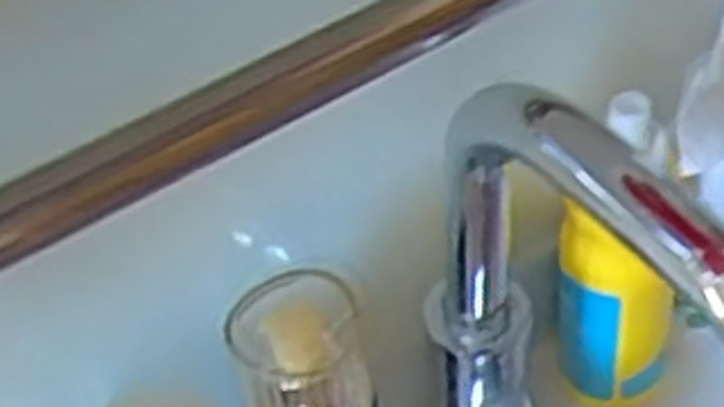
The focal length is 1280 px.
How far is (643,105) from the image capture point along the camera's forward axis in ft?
1.543

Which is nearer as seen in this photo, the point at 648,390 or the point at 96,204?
the point at 96,204

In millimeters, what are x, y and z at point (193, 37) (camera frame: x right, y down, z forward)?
(-52, -52, 406)

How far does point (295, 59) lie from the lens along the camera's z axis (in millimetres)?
333

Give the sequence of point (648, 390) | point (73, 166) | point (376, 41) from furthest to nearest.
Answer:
1. point (648, 390)
2. point (376, 41)
3. point (73, 166)

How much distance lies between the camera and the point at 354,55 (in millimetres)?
340

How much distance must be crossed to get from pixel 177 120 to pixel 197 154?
0.010m

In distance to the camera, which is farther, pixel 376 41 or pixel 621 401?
pixel 621 401

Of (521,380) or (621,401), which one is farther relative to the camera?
(621,401)

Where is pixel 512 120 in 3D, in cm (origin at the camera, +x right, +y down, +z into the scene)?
(4.5, -2.4, 37.9)

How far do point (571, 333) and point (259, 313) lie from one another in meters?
0.197

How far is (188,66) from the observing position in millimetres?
416

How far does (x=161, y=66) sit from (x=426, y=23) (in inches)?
4.05

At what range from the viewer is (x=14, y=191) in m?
0.306

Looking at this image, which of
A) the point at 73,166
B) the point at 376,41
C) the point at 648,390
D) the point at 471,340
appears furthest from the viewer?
the point at 648,390

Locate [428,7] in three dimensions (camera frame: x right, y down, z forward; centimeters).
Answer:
(1.8, -5.3, 34.9)

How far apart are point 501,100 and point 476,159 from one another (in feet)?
0.068

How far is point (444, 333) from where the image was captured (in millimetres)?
471

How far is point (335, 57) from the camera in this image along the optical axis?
1.108 feet

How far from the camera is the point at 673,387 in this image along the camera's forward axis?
0.561 meters

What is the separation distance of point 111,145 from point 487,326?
20.3cm

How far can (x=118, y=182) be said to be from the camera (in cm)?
31.5
